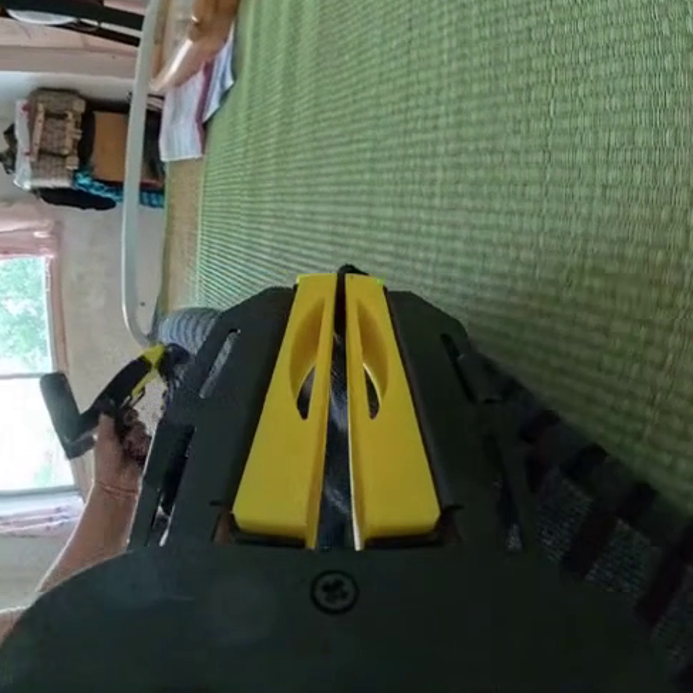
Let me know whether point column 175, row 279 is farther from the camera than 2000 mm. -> no
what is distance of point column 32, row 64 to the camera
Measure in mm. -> Close to 1729 mm.
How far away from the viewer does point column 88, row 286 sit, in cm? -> Approximately 381.4 cm.
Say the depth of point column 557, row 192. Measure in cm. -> About 22.3 cm.
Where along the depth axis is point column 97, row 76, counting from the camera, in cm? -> Its depth is about 204.2 cm.
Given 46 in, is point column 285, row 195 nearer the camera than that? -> yes
